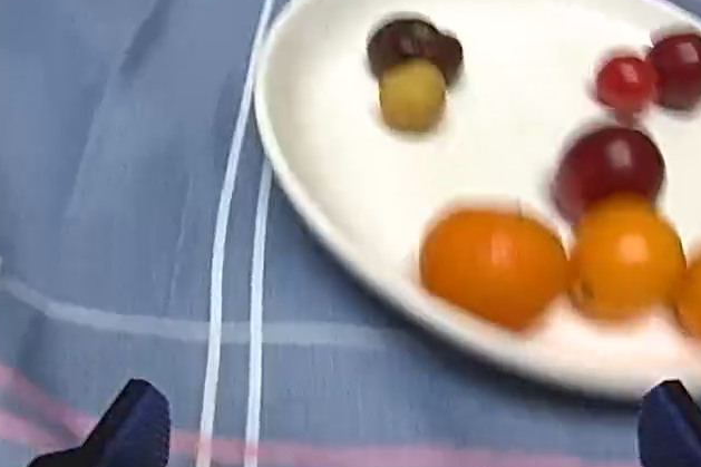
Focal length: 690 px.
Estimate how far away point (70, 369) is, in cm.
18.3
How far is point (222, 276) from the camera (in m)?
0.215
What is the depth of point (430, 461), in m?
0.185
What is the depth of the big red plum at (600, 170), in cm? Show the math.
Real size ≈ 4.0 cm
Endpoints: (554, 181), (662, 156)
Size in pixels = √((662 − 554)² + (181 − 156)²) = 111 px
Distance = focal length × real size / size in pixels = 690 × 4.0 / 111 = 24.9 cm
